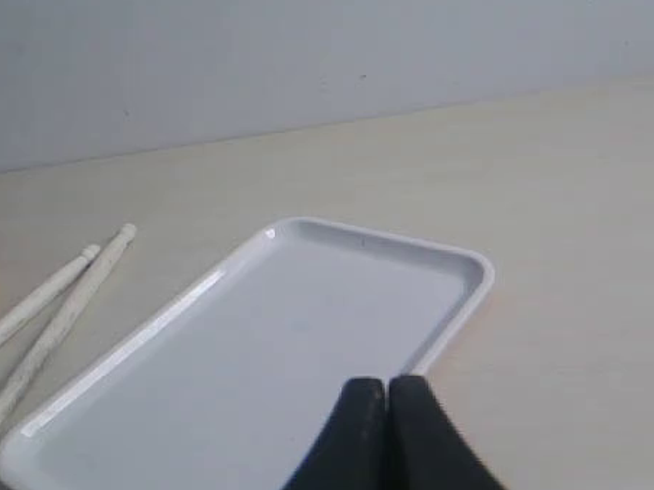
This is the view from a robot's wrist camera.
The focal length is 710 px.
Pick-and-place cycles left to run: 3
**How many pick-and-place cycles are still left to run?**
3 cycles

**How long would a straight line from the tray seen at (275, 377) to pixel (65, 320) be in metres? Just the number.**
0.181

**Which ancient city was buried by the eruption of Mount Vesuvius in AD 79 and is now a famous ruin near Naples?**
Pompeii

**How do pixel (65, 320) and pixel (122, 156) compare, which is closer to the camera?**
pixel (65, 320)

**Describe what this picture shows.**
An empty white tray lies on a light wooden-looking surface with two pale sticks to its left, a plain pale wall behind, and dark gripper fingers at the bottom edge.

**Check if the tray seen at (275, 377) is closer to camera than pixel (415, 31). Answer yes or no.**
yes

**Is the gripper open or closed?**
Closed, or very nearly so.

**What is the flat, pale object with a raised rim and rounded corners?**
It is an empty white tray.

